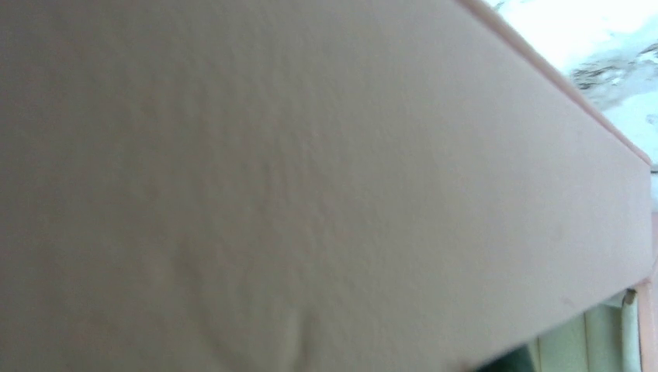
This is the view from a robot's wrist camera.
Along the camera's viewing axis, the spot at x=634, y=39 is 131 mm out.
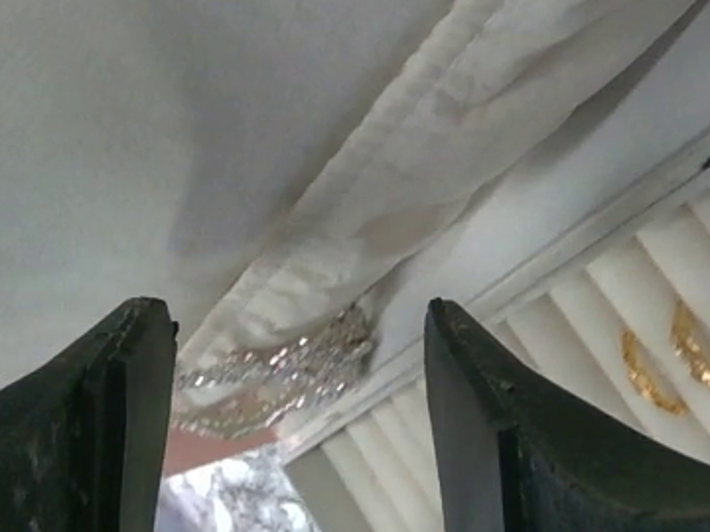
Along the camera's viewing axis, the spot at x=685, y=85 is 137 mm out.
